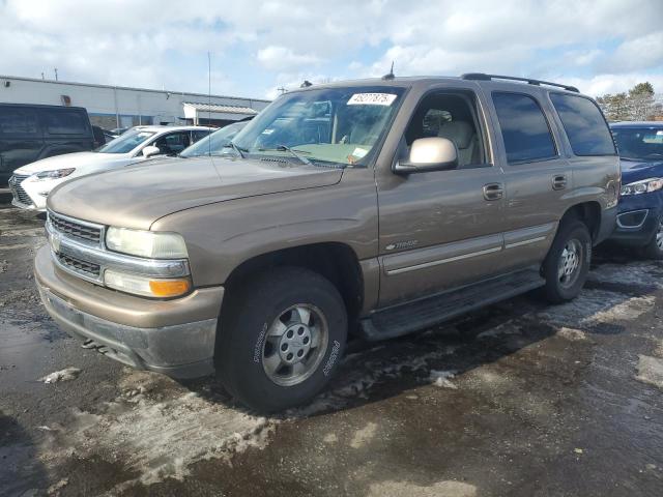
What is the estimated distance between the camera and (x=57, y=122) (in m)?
11.4

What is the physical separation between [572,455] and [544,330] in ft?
5.95

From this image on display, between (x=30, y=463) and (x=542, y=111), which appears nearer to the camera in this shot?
(x=30, y=463)

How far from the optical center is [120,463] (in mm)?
2572

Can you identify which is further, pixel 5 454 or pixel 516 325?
pixel 516 325

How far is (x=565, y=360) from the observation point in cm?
385

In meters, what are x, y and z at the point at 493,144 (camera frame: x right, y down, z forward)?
(1.22, -0.78, 3.99)

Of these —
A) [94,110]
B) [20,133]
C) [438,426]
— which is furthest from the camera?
[94,110]

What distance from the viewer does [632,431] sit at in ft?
9.68

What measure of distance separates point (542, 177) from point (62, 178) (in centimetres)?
724

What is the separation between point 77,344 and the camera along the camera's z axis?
3.91 meters

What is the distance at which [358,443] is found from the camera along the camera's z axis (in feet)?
9.08

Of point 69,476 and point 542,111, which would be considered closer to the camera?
point 69,476

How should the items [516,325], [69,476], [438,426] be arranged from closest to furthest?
[69,476] → [438,426] → [516,325]

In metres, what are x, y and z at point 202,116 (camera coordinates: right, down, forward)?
(-3.44, -3.53, 14.20)

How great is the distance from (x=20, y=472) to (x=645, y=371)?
3.87 m

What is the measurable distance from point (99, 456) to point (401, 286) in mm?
1923

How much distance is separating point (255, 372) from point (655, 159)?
6761mm

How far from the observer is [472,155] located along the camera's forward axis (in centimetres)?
406

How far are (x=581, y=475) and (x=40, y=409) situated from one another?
2.91m

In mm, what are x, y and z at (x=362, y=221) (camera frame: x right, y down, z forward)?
(175, -158, 3051)

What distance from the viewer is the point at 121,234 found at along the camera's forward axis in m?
2.55

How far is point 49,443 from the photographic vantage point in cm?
272
